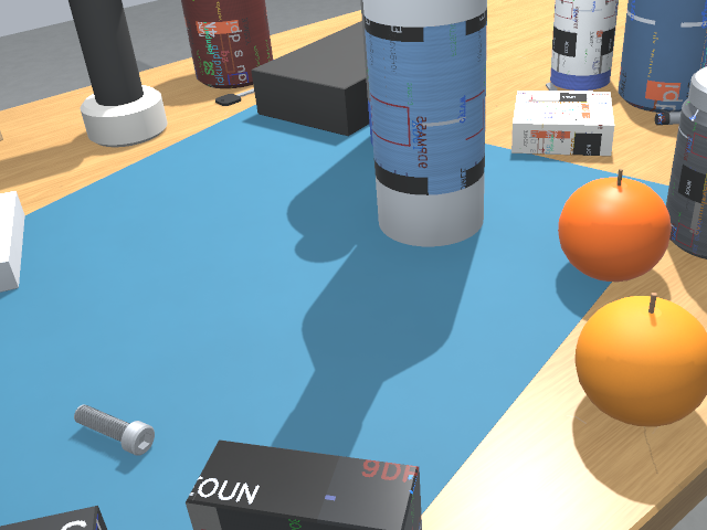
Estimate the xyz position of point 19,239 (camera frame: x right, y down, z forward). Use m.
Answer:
(-0.242, -0.019, 0.566)

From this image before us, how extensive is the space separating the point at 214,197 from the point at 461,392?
0.293 metres

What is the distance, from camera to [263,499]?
0.811 feet

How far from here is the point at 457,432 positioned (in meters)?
0.381

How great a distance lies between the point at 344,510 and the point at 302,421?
15.8 centimetres

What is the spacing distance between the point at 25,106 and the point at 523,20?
585mm

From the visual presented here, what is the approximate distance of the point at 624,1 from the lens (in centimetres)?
98.7

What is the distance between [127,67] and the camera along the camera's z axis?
0.693m

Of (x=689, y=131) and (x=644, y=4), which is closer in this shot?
(x=689, y=131)

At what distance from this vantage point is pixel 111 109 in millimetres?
696

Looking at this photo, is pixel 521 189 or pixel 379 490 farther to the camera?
pixel 521 189

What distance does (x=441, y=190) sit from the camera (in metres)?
0.504

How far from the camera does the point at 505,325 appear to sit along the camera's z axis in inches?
17.67

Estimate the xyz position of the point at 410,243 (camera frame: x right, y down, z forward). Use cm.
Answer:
(3.9, -1.5, 53.0)

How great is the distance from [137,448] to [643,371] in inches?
9.51

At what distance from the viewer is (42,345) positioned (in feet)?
1.539
